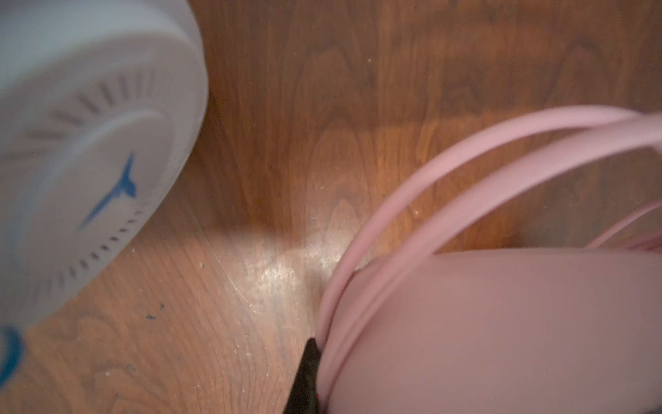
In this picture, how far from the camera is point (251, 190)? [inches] About 4.4 inches
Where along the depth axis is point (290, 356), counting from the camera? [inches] About 5.9 inches
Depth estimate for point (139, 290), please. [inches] About 4.6 inches
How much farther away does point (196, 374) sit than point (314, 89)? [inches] About 1.5 inches
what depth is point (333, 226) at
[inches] About 5.0 inches
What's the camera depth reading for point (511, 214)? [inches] About 5.8 inches
